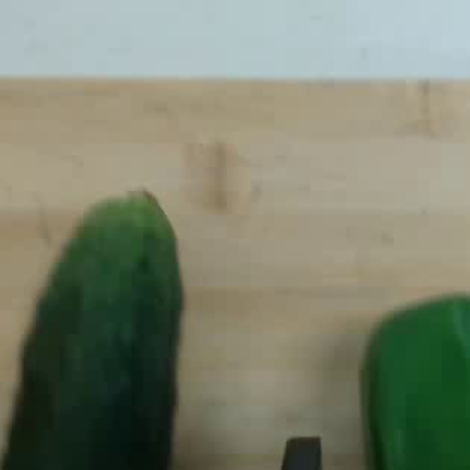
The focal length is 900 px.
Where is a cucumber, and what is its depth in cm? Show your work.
Pixel: (87, 458)
Edges: (6, 448), (167, 463)
Apparent span = √((167 - 6)² + (463 - 448)²) = 162 px
True span ≈ 3.6 cm
Depth = focal length × true span / apparent span = 900 × 3.6 / 162 = 20.0 cm
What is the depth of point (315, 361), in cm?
25.0
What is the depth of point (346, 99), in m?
0.275
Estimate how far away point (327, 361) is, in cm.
25.0
